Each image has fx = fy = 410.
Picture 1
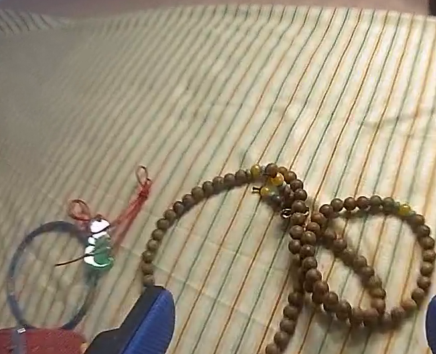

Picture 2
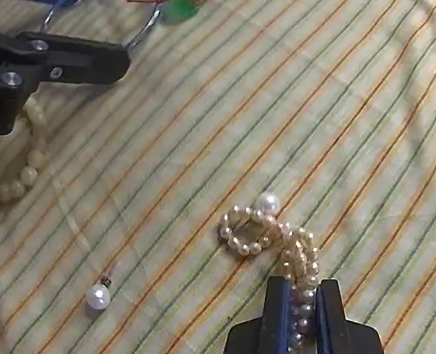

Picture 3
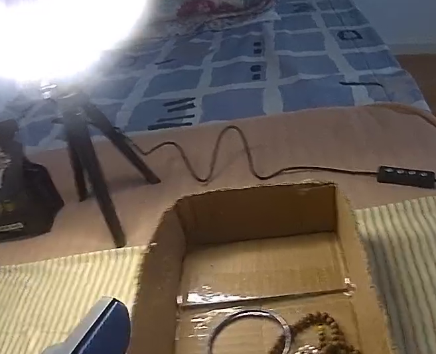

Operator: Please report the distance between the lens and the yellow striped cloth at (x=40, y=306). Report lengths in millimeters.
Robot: 403 millimetres
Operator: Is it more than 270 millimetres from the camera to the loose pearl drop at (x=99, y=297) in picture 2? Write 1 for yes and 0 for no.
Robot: 0
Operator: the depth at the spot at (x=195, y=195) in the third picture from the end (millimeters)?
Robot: 225 millimetres
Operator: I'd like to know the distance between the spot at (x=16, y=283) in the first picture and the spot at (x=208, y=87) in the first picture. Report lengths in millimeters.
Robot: 182 millimetres
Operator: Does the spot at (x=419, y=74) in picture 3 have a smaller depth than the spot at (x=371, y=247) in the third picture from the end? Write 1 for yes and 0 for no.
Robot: 0
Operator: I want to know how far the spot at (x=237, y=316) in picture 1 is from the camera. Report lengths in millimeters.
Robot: 186 millimetres
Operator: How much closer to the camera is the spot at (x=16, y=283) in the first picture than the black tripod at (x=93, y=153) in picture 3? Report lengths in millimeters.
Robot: 216 millimetres
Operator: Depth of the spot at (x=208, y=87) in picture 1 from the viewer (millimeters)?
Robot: 270 millimetres
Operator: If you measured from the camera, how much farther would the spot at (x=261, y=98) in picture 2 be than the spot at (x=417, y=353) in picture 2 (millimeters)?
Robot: 49 millimetres
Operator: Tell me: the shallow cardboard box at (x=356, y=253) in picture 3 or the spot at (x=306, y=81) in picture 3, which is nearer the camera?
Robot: the shallow cardboard box at (x=356, y=253) in picture 3
